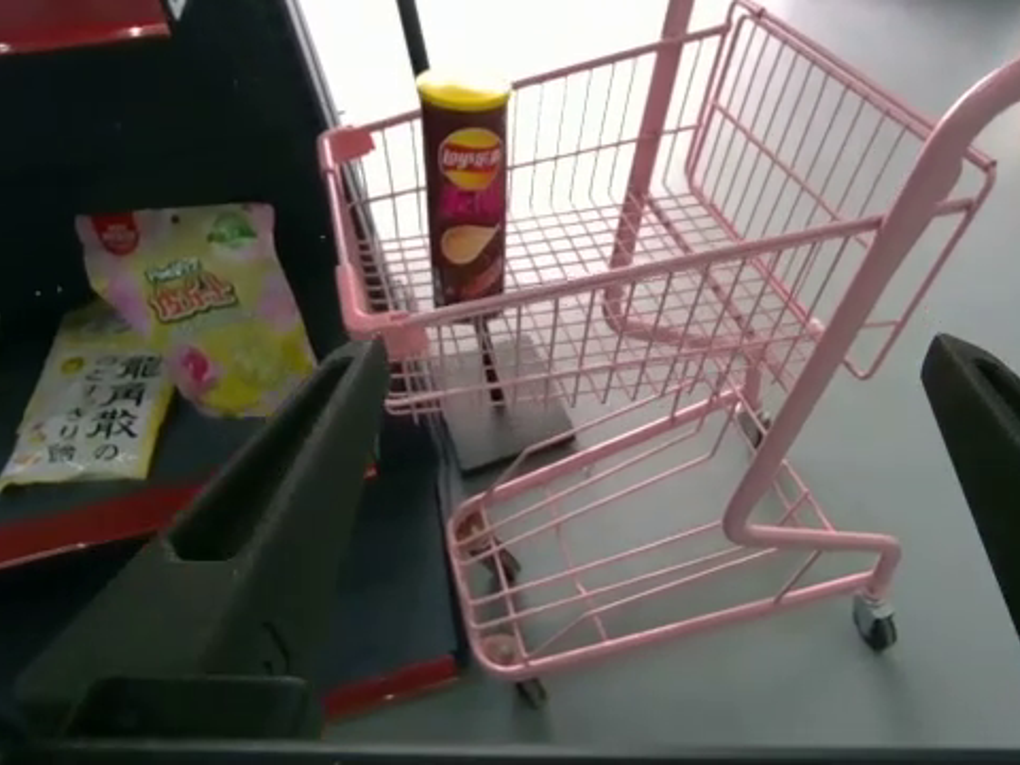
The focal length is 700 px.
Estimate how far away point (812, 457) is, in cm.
129.1
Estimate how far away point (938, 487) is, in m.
1.240
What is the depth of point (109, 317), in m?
0.776
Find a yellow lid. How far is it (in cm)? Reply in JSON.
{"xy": [462, 94], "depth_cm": 50.2}
